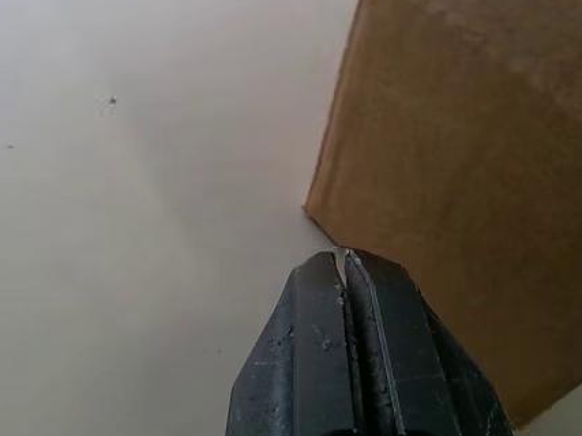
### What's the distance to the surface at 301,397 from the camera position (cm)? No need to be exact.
The estimated depth of the surface at 301,397 from the camera is 6 centimeters.

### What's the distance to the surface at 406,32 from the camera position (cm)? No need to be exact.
The estimated depth of the surface at 406,32 from the camera is 9 centimeters.

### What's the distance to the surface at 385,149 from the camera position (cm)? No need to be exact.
The estimated depth of the surface at 385,149 from the camera is 10 centimeters.

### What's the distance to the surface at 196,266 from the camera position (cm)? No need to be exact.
The estimated depth of the surface at 196,266 from the camera is 13 centimeters.

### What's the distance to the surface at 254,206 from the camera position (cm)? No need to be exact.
The estimated depth of the surface at 254,206 from the camera is 14 centimeters.

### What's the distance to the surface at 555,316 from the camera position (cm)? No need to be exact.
The estimated depth of the surface at 555,316 from the camera is 9 centimeters.

